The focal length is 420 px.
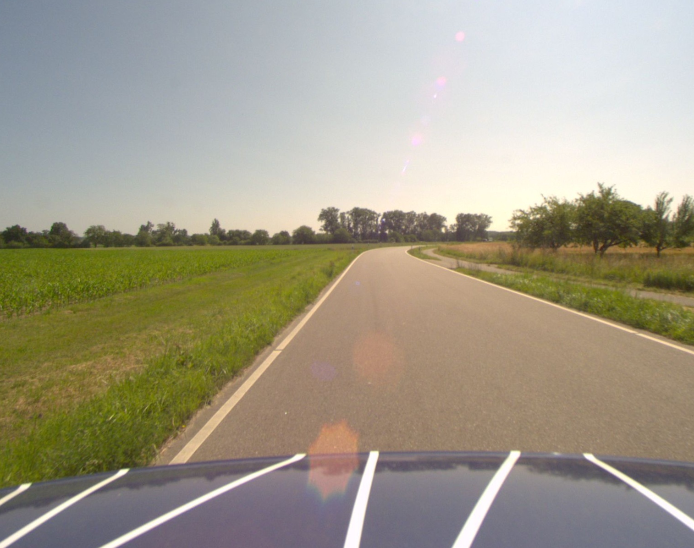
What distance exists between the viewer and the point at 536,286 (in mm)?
12476

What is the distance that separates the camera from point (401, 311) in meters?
9.71

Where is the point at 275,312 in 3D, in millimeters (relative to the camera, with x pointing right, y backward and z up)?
(-1430, -8839, -767)

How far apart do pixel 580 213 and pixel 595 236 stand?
8.04 feet

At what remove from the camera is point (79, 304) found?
15.9 metres

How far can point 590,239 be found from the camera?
3044cm

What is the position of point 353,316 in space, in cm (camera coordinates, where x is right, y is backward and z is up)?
(21, -949, -93)

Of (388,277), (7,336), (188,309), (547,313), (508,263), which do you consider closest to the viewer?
(547,313)

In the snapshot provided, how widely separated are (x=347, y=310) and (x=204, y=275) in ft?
63.9

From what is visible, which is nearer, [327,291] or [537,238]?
[327,291]

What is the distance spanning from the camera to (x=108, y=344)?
1073cm

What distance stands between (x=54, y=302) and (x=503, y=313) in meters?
15.0

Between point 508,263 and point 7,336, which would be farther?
point 508,263

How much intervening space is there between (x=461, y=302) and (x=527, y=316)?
89.2 inches

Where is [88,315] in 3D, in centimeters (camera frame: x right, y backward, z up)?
(-825, -1422, -129)

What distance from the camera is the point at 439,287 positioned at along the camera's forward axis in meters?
14.3

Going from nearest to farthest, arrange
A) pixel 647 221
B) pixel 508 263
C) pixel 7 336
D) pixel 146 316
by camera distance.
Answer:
pixel 7 336 < pixel 146 316 < pixel 508 263 < pixel 647 221

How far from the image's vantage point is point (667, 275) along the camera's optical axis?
14477mm

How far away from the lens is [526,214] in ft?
112

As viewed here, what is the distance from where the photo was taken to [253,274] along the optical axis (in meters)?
29.2

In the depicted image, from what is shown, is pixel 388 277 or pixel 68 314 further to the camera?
pixel 388 277

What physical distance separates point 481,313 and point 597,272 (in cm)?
1278

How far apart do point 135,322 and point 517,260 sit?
831 inches
